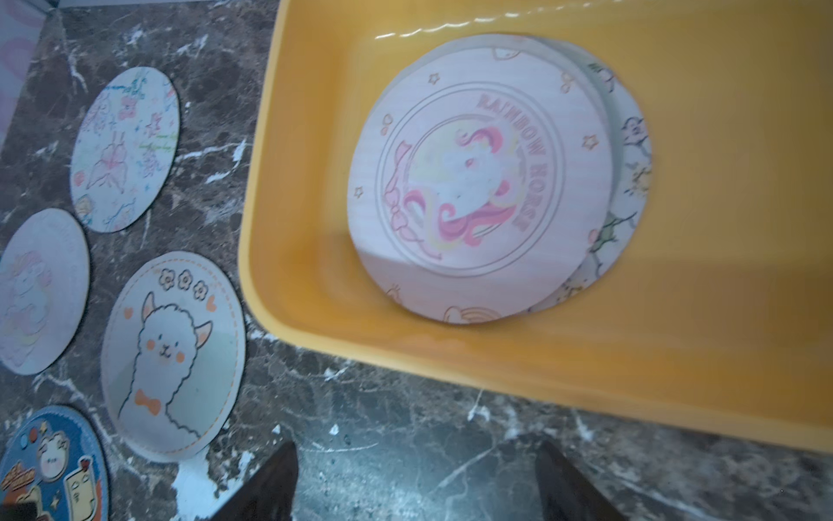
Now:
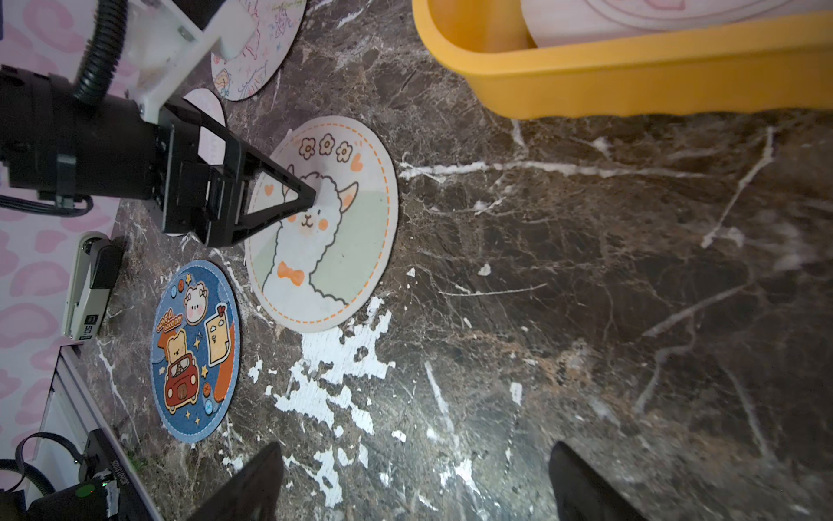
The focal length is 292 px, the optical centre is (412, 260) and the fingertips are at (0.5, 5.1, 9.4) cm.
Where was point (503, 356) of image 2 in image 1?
[349, 506]
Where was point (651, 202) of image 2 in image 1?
[439, 383]
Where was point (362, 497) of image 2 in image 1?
out of view
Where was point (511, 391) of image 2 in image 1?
out of view
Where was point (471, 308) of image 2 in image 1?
[325, 464]
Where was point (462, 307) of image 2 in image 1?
[318, 462]
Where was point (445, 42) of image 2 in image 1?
[265, 311]
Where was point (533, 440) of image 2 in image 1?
out of view
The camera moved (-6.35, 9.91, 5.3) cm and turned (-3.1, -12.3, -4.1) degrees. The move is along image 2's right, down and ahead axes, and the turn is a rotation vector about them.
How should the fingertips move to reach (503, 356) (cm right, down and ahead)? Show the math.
In image 1: (349, 506)
Lens distortion: small, but non-square pixels can throw off triangulation
Depth by eye ~ 17.3 cm
Right of the camera ~ 5.4 cm
Down from the camera ~ 5.3 cm
Offset = (right, down, depth) - fingertips = (5.4, 5.3, 17.3) - (0.5, 5.1, 9.4) = (4.9, 0.2, 7.9) cm
Between the fingers? no
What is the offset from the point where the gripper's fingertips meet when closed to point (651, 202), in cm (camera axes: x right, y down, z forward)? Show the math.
In image 1: (439, 383)
Lens distortion: small, but non-square pixels can throw off triangulation
Depth by eye ~ 14.7 cm
Right of the camera ~ 12.1 cm
Down from the camera ~ -2.7 cm
Offset = (right, down, depth) - fingertips = (12.1, -2.7, 14.7) - (0.5, 5.1, 9.4) = (11.6, -7.8, 5.3) cm
Between the fingers? no
